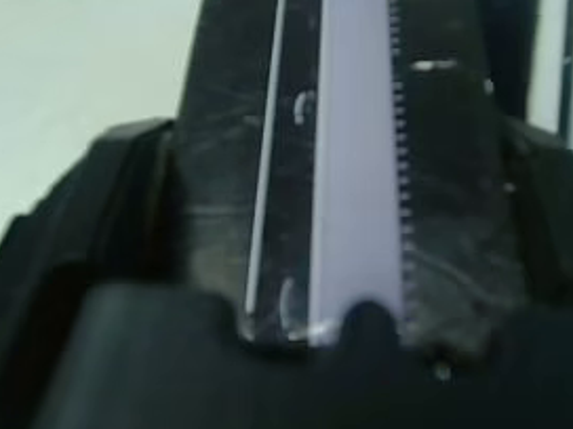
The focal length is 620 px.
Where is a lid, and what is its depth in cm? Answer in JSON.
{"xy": [340, 152], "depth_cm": 9.3}
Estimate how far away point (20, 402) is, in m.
0.06
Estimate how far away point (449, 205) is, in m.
0.09
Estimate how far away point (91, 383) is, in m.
0.05
